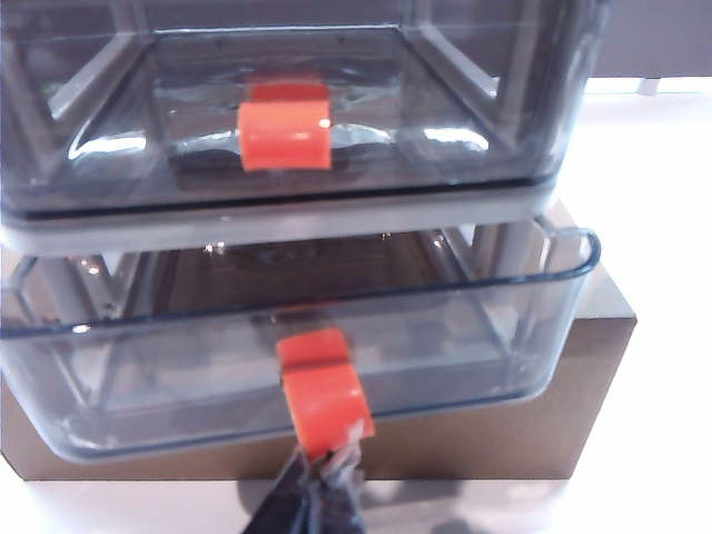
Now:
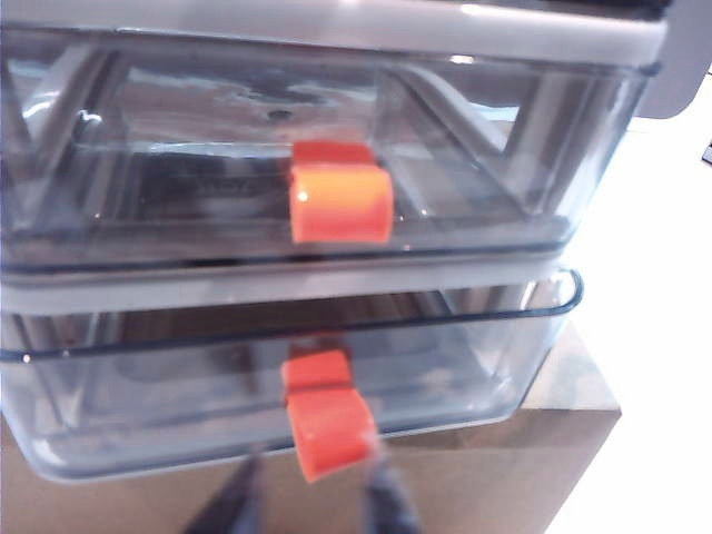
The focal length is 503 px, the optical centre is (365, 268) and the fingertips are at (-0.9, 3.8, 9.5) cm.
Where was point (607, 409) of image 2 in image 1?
[624, 317]
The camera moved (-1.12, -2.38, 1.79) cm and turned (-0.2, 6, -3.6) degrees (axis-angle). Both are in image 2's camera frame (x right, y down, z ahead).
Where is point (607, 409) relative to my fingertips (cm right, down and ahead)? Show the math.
Same point in image 1: (624, 317)
Lens distortion: small
Without the rotation = (624, 317) rotated by (0.2, -6, 3.6) degrees = (557, 327)
Parallax in y = 327 - 409 = -82 px
Pixels from centre = 327 - 268 = 59 px
Depth = (focal length · move down - pixels from centre · move ahead) / parallax = (503 · (-2.38) - 59 · 1.79) / (-82) = (-1197.14 - 105.61) / (-82) = -1302.75 / (-82) = 15.9 cm
Right of the camera = (x - centre x) · depth / focal length = (607 - 365) · 15.9 / 503 = 7.6 cm
Down from the camera = (y - centre y) · depth / focal length = (409 - 268) · 15.9 / 503 = 4.5 cm
Offset = (right, down, depth) - fingertips = (7.6, 4.5, 15.9) - (-0.9, 3.8, 9.5) = (8.5, 0.7, 6.4) cm
Between the fingers? no
